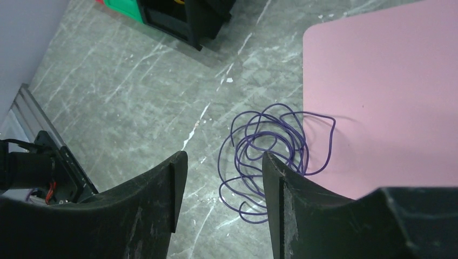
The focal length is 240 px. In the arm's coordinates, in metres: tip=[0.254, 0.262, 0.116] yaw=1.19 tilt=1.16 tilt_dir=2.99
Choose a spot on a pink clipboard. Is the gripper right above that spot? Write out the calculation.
Pink clipboard: pixel (381, 55)
Where the gripper would land: (276, 168)
Gap right in the image ≈ 0.106 m
Gap up in the image ≈ 0.098 m
Image right, in the arm's axes = (cos(yaw), sin(yaw)) = (cos(1.19), sin(1.19)) = (0.372, 0.928)
Image up, in the arm's axes = (-sin(yaw), cos(yaw)) = (-0.928, 0.372)
Move = gap right × image right + gap up × image up = 0.106 × (0.372, 0.928) + 0.098 × (-0.928, 0.372) = (-0.052, 0.135) m
Goal = tip + move = (0.254, 0.262) + (-0.052, 0.135) = (0.202, 0.397) m
Length of the move = √((-0.052)² + 0.135²) = 0.145 m
Lined up (within 0.02 m)? 0.145 ≥ 0.02, so no
